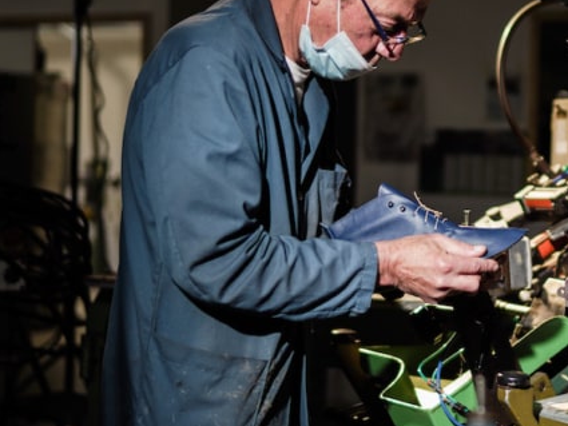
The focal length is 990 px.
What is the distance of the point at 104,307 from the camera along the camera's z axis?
276 cm

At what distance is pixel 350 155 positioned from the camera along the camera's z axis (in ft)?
18.8

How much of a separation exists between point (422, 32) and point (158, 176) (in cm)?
57

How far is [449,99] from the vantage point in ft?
16.3

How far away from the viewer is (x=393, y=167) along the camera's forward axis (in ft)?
17.0

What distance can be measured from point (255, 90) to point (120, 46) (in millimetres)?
6415

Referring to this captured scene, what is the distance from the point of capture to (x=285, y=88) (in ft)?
5.38

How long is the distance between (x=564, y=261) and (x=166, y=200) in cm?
88

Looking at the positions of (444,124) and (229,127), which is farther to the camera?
(444,124)

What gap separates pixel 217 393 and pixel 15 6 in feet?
17.3

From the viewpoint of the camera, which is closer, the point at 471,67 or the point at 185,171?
the point at 185,171

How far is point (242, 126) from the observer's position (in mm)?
1472

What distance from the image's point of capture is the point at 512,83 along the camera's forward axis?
4.85 meters

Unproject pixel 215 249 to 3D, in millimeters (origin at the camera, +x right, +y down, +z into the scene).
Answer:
(-94, 51, 1423)

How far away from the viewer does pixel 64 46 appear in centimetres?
774

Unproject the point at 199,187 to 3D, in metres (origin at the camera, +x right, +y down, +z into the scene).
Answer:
(-0.12, -0.04, 1.42)

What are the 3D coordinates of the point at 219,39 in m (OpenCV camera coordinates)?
(-0.10, -0.26, 1.52)

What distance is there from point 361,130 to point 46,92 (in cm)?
161

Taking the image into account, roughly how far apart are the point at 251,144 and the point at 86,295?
1956 mm

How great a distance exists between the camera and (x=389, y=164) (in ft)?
17.0

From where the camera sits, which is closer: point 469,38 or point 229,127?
point 229,127
